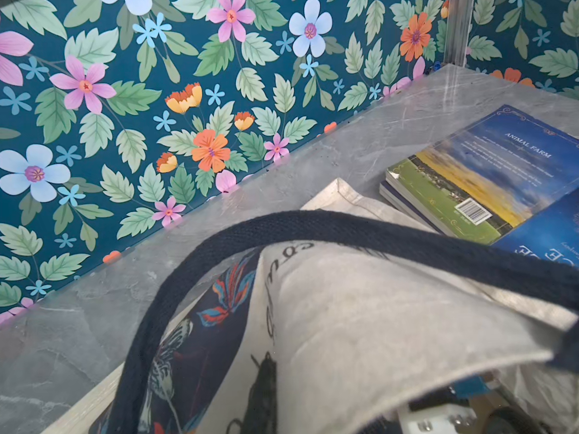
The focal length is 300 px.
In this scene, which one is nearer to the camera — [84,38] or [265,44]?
[84,38]

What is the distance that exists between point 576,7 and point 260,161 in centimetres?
57.0

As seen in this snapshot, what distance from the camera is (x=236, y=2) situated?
1.423ft

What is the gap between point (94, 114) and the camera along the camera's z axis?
1.426ft

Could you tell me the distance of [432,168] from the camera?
398mm

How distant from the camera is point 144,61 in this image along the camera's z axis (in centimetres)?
42.6

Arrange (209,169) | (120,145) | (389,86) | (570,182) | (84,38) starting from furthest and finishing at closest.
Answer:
(389,86), (209,169), (120,145), (84,38), (570,182)

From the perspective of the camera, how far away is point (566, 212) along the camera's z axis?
323 mm

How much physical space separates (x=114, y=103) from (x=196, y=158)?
149 millimetres

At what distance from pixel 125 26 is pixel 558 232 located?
1.852ft

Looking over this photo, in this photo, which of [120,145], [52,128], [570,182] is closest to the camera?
[570,182]

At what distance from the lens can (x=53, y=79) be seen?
39.1cm

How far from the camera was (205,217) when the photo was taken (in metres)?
0.557

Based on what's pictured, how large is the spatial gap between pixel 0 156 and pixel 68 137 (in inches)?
3.39

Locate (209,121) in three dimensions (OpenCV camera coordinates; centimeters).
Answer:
(-14.0, -15.5, 51.5)

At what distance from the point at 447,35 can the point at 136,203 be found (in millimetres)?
712

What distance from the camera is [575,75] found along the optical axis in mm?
522

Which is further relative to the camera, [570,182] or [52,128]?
[52,128]

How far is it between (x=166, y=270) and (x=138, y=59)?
30.2 cm

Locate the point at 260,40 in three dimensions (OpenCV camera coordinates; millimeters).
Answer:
(-49, -268, 477)

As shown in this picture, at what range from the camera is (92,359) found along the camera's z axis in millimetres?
426

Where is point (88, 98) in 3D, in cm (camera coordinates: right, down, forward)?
(-28.8, -15.9, 42.0)

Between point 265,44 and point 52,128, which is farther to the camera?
point 265,44
